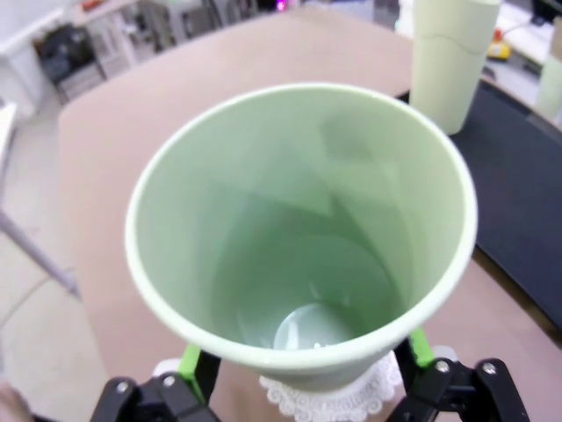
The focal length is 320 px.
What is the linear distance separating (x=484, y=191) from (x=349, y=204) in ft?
0.684

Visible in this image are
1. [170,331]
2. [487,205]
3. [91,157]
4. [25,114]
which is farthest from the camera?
[25,114]

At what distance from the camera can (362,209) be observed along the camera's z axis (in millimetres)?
127

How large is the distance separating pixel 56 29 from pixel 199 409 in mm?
2884

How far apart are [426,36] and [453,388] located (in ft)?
0.892

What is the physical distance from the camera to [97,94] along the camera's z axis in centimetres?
47.0

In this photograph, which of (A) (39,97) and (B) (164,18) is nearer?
(B) (164,18)

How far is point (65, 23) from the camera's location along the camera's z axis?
1.950 m

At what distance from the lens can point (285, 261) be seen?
0.514 ft

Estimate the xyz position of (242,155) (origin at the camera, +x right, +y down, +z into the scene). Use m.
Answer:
(-0.014, -0.022, 0.114)

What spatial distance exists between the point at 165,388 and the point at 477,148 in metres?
0.346

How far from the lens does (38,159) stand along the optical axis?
1.913 meters

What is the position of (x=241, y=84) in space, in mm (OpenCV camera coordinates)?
(-53, -178, 409)

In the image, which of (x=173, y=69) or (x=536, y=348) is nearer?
(x=536, y=348)

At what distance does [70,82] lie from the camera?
2.689 metres

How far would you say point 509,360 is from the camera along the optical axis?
16.9 cm

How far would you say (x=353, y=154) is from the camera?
11.3 cm

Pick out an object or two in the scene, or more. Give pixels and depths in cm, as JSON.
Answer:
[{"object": "small white round paper doily", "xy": [332, 397], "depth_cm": 17.5}]
